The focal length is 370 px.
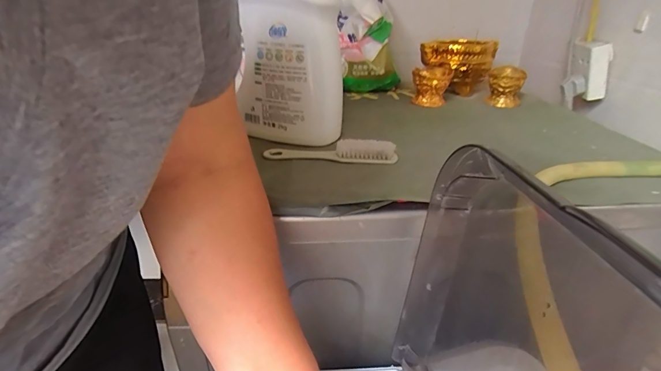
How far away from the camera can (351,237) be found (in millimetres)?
340

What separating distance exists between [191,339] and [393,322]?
0.707 ft

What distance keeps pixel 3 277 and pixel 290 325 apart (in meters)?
0.176

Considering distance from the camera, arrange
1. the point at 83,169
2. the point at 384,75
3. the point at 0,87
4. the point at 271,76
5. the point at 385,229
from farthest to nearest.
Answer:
1. the point at 384,75
2. the point at 271,76
3. the point at 385,229
4. the point at 83,169
5. the point at 0,87

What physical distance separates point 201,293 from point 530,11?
92.3cm

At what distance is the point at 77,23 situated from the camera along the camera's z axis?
0.133 metres

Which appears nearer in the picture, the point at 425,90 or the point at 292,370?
the point at 292,370

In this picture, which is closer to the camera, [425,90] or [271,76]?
[271,76]

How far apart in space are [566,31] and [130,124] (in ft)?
2.483

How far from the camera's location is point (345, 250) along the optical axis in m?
0.348

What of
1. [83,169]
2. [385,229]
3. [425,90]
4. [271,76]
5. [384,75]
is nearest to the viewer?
[83,169]

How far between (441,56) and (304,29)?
357 mm

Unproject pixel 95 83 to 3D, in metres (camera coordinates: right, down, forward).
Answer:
(-0.094, -0.041, 0.146)

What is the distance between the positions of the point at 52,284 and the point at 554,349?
274 millimetres

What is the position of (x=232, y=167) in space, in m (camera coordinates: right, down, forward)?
(-0.072, -0.013, 0.268)

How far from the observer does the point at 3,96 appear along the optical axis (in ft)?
0.430

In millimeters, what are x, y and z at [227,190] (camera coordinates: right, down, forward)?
(-75, 4, 266)

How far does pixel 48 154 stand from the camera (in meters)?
0.141

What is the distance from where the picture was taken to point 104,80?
0.146 m

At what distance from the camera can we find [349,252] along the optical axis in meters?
0.349

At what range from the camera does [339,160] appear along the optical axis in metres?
0.430

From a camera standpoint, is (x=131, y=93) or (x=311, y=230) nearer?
(x=131, y=93)

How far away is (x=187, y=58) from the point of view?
15.6 centimetres
